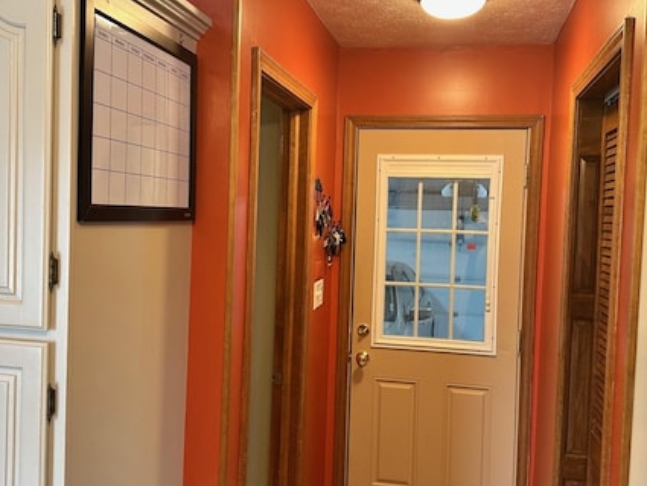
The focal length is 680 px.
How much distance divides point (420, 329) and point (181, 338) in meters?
1.61

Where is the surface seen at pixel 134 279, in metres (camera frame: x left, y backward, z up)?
(0.46, -1.67, -0.09)

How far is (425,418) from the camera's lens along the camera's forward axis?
3.28 m

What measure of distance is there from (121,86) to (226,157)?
16.6 inches

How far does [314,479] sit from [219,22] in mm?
2136

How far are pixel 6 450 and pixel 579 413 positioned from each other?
193 centimetres

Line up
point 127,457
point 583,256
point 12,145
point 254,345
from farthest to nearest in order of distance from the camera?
point 254,345 > point 583,256 > point 127,457 > point 12,145

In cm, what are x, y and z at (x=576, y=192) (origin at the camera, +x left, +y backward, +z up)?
(-92, -242, 18)

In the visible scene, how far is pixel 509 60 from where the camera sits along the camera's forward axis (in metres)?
3.10

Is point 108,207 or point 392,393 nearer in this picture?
point 108,207

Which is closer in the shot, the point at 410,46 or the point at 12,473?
the point at 12,473

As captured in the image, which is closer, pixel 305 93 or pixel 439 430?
pixel 305 93

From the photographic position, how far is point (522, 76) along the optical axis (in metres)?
3.10

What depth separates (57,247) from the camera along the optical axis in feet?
4.66

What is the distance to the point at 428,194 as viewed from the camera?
322cm

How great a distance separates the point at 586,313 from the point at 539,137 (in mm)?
951

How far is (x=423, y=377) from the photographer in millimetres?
3268

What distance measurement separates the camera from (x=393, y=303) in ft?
10.8

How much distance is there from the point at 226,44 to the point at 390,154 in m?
1.47

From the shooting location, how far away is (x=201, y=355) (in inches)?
76.6

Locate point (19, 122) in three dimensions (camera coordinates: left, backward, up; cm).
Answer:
(63, -142, 25)

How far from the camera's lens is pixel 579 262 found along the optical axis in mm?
2475

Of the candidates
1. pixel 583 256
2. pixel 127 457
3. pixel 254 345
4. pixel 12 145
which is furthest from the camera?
pixel 254 345
